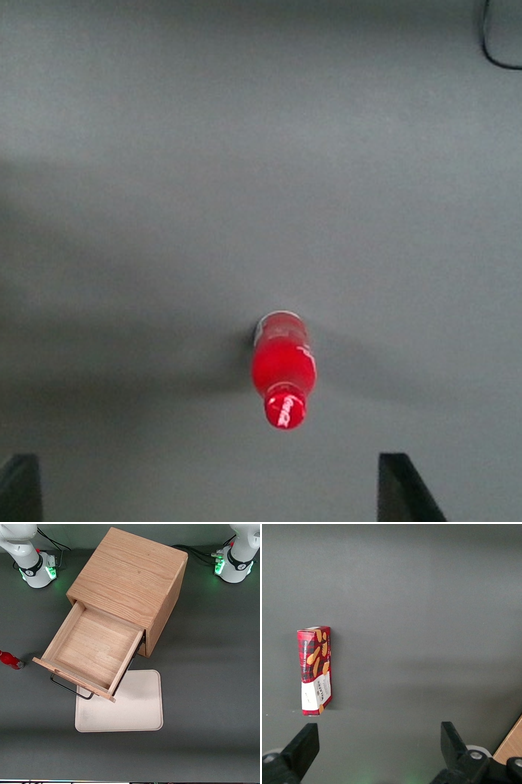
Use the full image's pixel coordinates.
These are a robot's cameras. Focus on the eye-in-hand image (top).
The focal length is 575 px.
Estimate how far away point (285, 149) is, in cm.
54.3
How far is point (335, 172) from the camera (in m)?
0.544
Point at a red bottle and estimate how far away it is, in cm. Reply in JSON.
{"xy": [284, 371], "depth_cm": 42.0}
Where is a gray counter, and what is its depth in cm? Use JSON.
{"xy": [247, 134], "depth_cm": 54.2}
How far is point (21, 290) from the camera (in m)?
0.577
